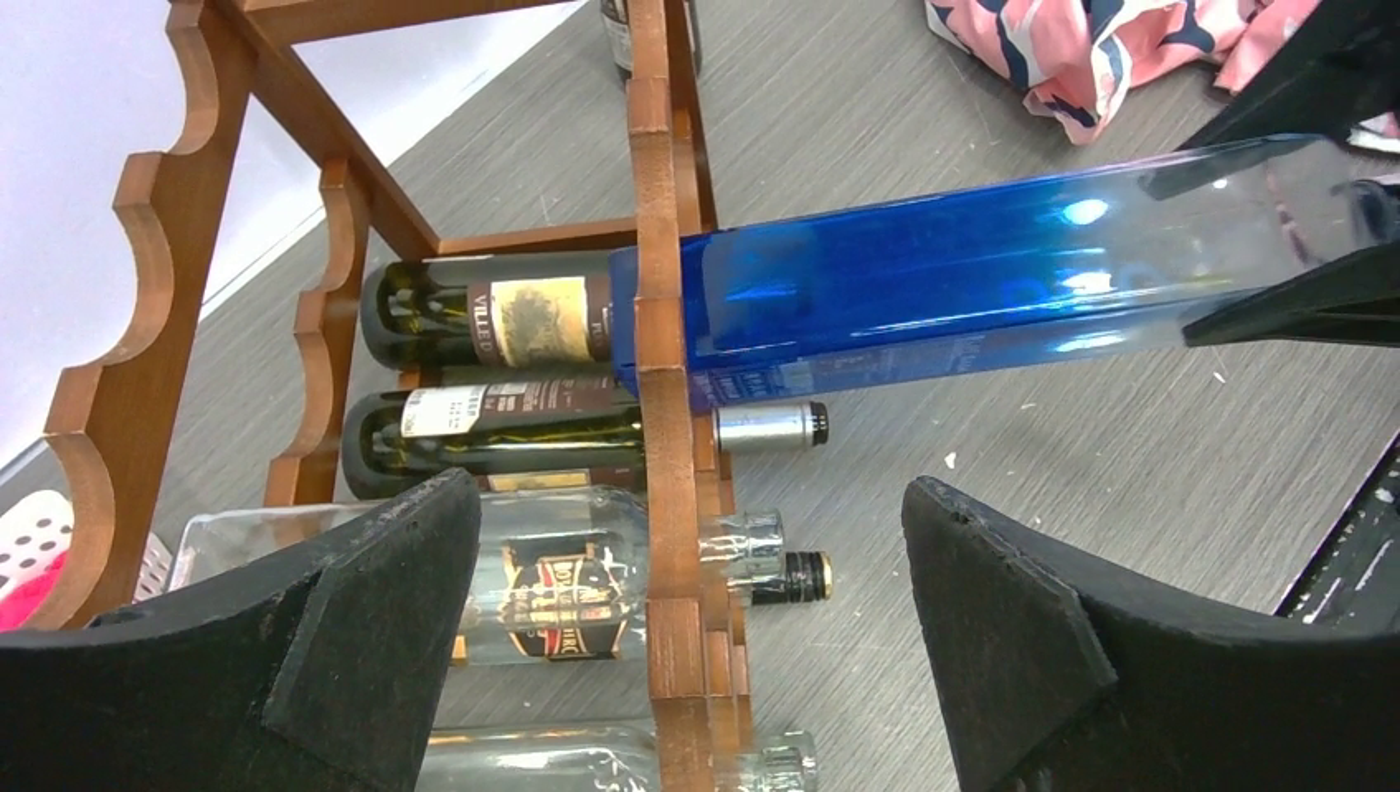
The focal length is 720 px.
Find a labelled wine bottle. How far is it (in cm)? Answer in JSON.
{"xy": [557, 601], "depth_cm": 35.6}
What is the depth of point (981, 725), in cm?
10.7
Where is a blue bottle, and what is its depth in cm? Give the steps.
Location: (1057, 268)
Edges: (1012, 184), (1042, 361)
Size in the image = √((1042 - 1012)² + (361 - 184)²) = 180 px
True size ≈ 7.0 cm
Distance = focal length × true size / size in the image = 720 × 7.0 / 180 = 28.0 cm
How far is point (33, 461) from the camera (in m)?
0.547
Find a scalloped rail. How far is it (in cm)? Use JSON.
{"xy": [114, 408], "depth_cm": 25.0}
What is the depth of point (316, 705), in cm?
8.6
